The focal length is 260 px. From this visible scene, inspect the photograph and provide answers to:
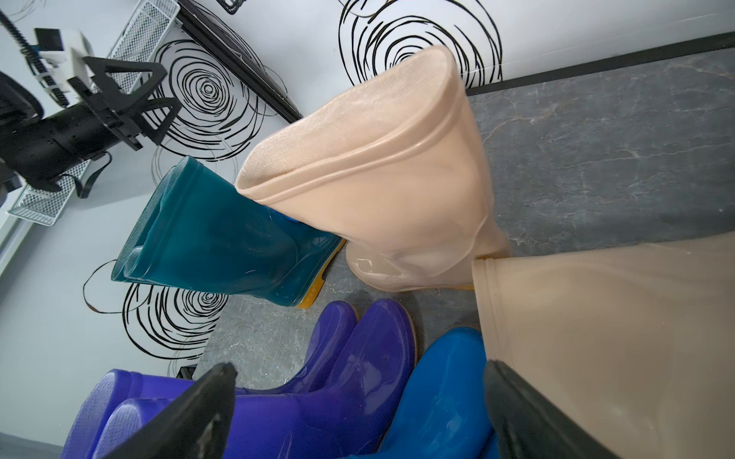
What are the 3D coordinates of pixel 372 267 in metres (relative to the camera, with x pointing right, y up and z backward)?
(0.019, -0.054, -0.376)

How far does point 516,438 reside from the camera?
0.079 metres

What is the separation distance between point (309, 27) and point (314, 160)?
19.44 inches

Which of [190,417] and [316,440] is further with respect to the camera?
[316,440]

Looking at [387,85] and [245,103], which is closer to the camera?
[387,85]

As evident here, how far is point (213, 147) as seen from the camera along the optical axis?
67.2 cm

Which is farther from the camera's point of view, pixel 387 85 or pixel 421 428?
pixel 421 428

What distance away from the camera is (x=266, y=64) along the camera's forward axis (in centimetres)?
67.8

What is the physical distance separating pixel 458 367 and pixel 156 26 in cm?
75.8

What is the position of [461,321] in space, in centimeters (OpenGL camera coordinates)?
(12.5, -10.5, -31.3)

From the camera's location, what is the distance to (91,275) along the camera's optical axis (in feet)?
1.790

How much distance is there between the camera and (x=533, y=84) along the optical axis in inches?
14.67

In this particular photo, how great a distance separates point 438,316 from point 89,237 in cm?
70.1

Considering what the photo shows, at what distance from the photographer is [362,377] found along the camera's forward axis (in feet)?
0.999

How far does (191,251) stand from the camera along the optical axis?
319 mm

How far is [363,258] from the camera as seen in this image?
388mm

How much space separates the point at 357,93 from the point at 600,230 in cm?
28.9
